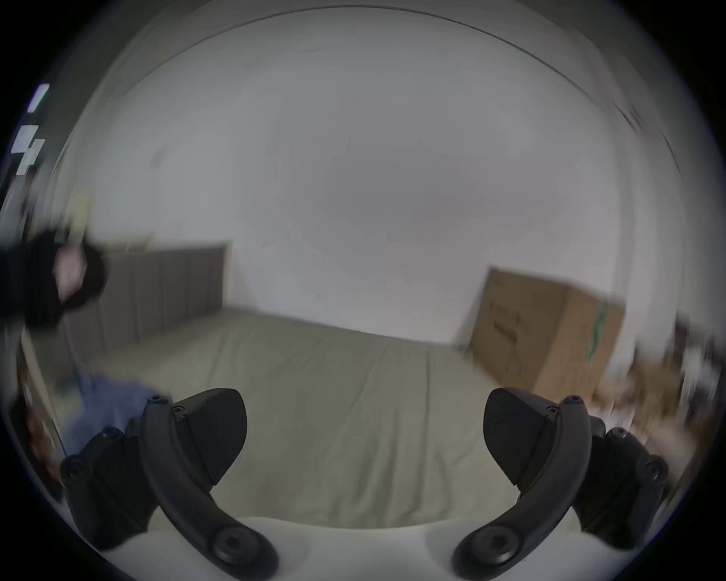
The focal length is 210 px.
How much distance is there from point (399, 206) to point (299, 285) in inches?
26.44

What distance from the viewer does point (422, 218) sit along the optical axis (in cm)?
104.1

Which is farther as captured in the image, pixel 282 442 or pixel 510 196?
pixel 510 196

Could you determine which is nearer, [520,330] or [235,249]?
[520,330]

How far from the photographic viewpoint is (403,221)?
3.443 ft

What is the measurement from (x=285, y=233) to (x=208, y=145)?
3.094ft

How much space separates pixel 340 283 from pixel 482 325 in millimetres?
799

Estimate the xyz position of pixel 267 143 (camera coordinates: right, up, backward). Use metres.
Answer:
(-0.564, 0.871, -0.993)

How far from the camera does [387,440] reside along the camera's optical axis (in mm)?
435

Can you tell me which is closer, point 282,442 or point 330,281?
point 282,442

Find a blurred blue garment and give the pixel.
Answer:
(114, 400)

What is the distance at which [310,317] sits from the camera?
1162mm

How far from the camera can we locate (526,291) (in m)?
0.707

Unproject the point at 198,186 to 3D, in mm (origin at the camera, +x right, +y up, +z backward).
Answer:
(-1094, 695, -1049)

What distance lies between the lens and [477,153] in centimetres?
93.7

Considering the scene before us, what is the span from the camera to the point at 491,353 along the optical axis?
0.894m

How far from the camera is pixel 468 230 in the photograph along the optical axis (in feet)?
3.404

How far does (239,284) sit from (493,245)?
148.2cm
